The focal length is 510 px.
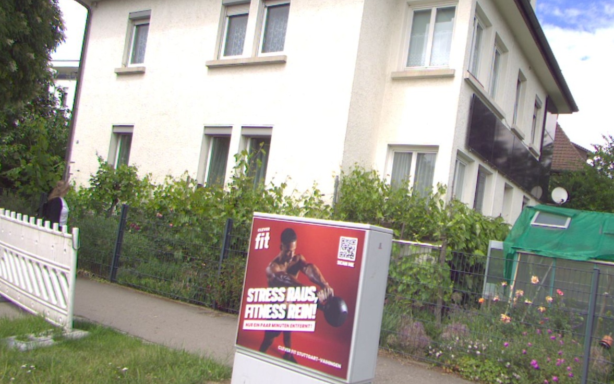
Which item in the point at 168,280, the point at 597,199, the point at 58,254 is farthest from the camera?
the point at 597,199

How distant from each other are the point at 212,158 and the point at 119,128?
3.60 meters

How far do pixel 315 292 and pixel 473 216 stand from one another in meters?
8.30

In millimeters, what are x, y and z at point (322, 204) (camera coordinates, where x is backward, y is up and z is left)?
(-10543, -257, -342)

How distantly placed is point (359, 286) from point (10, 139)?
1673 cm

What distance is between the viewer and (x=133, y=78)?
1513 cm

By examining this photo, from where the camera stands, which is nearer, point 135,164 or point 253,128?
point 253,128

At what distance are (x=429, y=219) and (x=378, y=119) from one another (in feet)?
8.47

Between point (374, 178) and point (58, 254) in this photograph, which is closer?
point (58, 254)

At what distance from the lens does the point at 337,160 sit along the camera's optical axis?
10654 millimetres

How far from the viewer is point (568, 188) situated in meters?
20.8

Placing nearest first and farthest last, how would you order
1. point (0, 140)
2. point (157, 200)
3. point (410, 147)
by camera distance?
point (410, 147), point (157, 200), point (0, 140)

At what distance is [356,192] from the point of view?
10.2 meters

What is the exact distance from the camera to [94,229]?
1037 cm

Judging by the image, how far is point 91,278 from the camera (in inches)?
373

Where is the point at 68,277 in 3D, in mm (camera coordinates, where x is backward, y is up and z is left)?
(-5255, -803, 2276)

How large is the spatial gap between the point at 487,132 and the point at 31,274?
9.59 metres

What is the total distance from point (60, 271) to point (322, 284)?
309cm

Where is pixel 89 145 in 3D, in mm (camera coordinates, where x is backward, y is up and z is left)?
(-16004, 1246, 6237)

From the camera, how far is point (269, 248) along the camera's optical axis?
3959 millimetres

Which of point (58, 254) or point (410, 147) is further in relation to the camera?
point (410, 147)

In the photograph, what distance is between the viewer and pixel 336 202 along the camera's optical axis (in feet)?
33.6

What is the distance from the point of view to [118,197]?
460 inches
